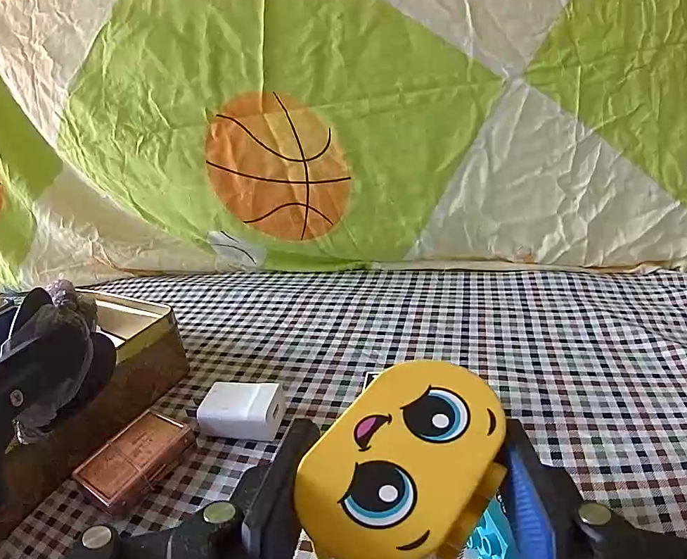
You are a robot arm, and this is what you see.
the yellow face block at (399, 467) z-depth - 91 millimetres
distance from camera to the brown case at (136, 461) - 206 millimetres
range to the charger at (243, 410) - 240 millimetres
measured depth of the spot at pixel (145, 210) - 479 millimetres
